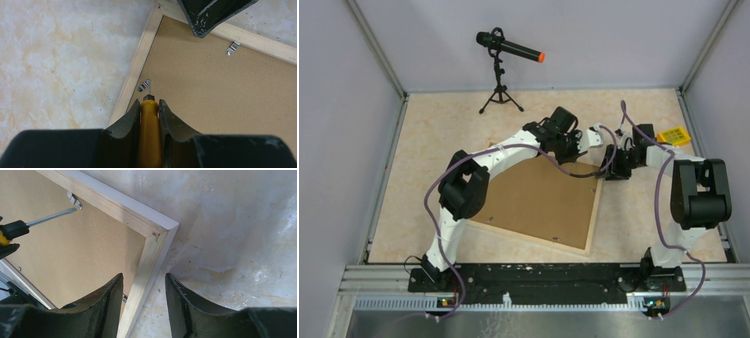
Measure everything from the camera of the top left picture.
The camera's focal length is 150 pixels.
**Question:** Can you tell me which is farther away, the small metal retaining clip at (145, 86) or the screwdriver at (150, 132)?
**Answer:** The small metal retaining clip.

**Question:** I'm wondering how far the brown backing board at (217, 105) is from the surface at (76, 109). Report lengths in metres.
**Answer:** 0.218 m.

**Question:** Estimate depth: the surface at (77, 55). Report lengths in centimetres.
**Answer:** 23.4 cm.

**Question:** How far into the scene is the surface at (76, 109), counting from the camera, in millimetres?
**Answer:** 249 mm.

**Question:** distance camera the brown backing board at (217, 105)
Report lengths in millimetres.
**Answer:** 201 mm.

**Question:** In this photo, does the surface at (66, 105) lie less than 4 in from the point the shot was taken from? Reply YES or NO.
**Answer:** NO.

